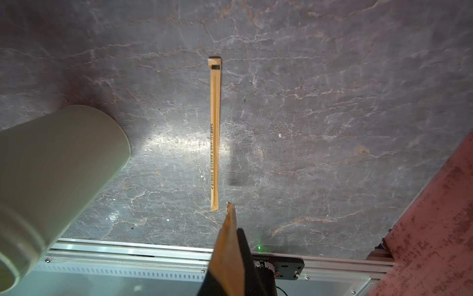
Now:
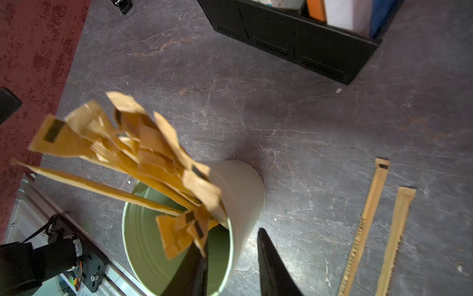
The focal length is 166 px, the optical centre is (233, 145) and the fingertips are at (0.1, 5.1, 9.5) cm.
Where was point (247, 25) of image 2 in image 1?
out of view
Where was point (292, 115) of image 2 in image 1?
[100, 21]
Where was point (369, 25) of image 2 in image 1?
out of view
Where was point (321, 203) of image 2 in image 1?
[177, 121]
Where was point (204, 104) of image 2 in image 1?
out of view
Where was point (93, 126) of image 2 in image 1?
out of view
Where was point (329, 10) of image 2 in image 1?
out of view
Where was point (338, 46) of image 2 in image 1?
out of view
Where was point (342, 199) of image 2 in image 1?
[193, 111]
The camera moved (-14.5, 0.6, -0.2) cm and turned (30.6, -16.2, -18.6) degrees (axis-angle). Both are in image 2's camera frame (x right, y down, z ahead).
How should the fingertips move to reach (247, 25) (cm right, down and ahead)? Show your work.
Same point in image 1: out of view, so can't triangulate
Depth by eye ≈ 24.4 cm
Right of the camera ≈ 2.1 cm
Down from the camera ≈ -16.3 cm
From the fingertips = (right, down, depth) - fingertips = (2.1, -16.3, 24.4) - (0.1, 5.1, 9.5) = (2.0, -21.4, 14.9) cm
Between the fingers? no
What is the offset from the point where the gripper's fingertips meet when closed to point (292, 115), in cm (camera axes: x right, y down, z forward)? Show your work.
Same point in image 1: (100, 21)
Lens distortion: small
Corrected for the turn = (100, 21) rotated by (-30.6, 16.2, 18.6) degrees = (201, 116)
Parallax in x = 201 - 292 = -91 px
Pixels from centre = 201 - 233 = -32 px
Depth = (focal length × move right - pixels from centre × move ahead) / parallax = (166 × (-14.5) - (-32) × (-0.2)) / (-91) = (-2407 - 6.4) / (-91) = -2413.4 / (-91) = 26.5 cm
Right of the camera ≈ 9.4 cm
Down from the camera ≈ -4.5 cm
From the fingertips = (right, down, depth) - fingertips = (9.4, -4.5, 26.5) - (0.1, 5.1, 9.5) = (9.3, -9.6, 17.0) cm
Between the fingers? no
